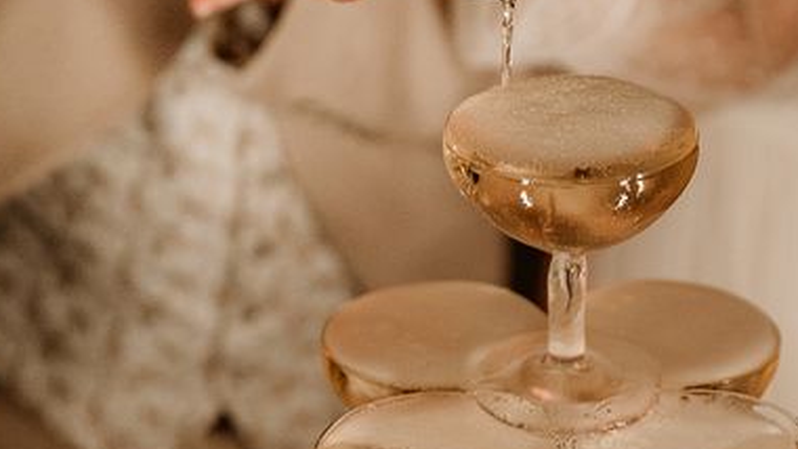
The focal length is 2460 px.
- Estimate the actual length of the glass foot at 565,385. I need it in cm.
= 6.8
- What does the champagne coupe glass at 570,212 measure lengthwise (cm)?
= 13.0
